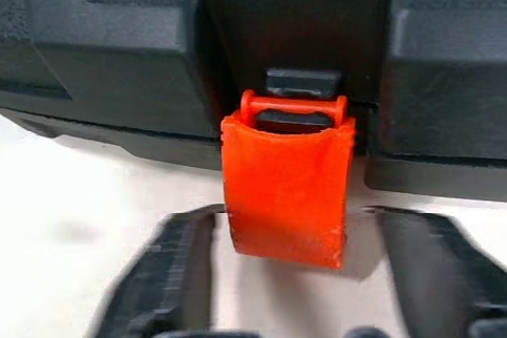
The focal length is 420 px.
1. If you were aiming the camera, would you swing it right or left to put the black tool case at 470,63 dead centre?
Right
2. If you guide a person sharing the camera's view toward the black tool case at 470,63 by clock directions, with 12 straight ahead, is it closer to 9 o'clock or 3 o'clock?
3 o'clock
